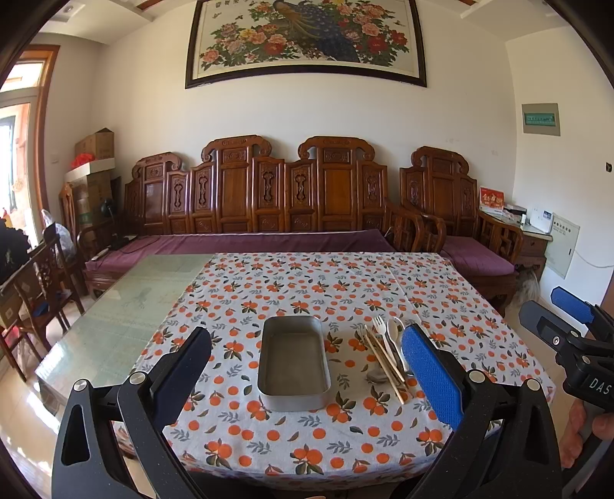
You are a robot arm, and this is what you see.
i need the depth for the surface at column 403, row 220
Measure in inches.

47.1 inches from the camera.

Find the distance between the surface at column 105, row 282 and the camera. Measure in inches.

It's about 43.4 inches away.

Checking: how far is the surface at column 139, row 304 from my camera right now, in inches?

It's 23.8 inches away.

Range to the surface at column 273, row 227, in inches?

Looks like 61.6 inches.

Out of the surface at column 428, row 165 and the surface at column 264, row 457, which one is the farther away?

The surface at column 428, row 165 is the farther one.

